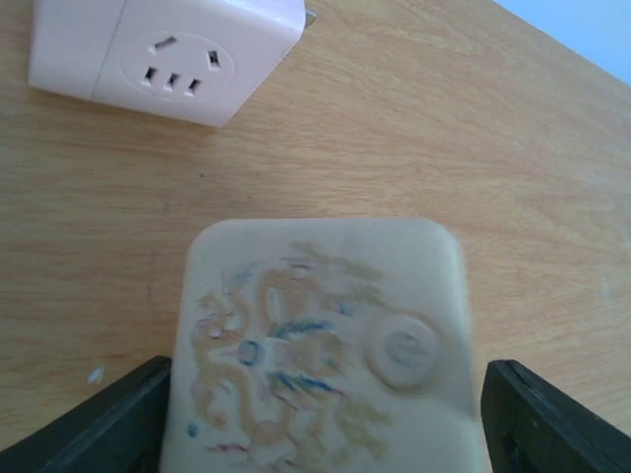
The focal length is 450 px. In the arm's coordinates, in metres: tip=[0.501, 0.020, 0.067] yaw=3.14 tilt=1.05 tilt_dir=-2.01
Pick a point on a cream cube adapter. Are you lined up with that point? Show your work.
Cream cube adapter: pixel (325, 354)
Where the gripper would land, going straight down: (335, 383)
Gap right in the image ≈ -0.014 m
Gap up in the image ≈ 0.003 m
Image right, in the arm's axes = (cos(yaw), sin(yaw)) = (cos(3.14), sin(3.14)) = (-1.000, 0.002)
Image up, in the arm's axes = (-sin(yaw), cos(yaw)) = (-0.002, -1.000)
Move = gap right × image right + gap up × image up = -0.014 × (-1.000, 0.002) + 0.003 × (-0.002, -1.000) = (0.014, -0.003) m
Target = tip + move = (0.501, 0.020) + (0.014, -0.003) = (0.515, 0.017) m
Distance to move = √(0.014² + (-0.003)²) = 0.014 m
Lined up (within 0.02 m)? 0.014 < 0.02, so yes
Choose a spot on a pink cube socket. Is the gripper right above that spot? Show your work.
Pink cube socket: pixel (164, 26)
Where the gripper would land, going straight down: (335, 383)
Gap right in the image ≈ -0.048 m
Gap up in the image ≈ 0.081 m
Image right, in the arm's axes = (cos(yaw), sin(yaw)) = (cos(3.14), sin(3.14)) = (-1.000, 0.002)
Image up, in the arm's axes = (-sin(yaw), cos(yaw)) = (-0.002, -1.000)
Move = gap right × image right + gap up × image up = -0.048 × (-1.000, 0.002) + 0.081 × (-0.002, -1.000) = (0.048, -0.081) m
Target = tip + move = (0.501, 0.020) + (0.048, -0.081) = (0.549, -0.061) m
Distance to move = √(0.048² + (-0.081)²) = 0.094 m
Lined up (within 0.02 m)? 0.094 ≥ 0.02, so no
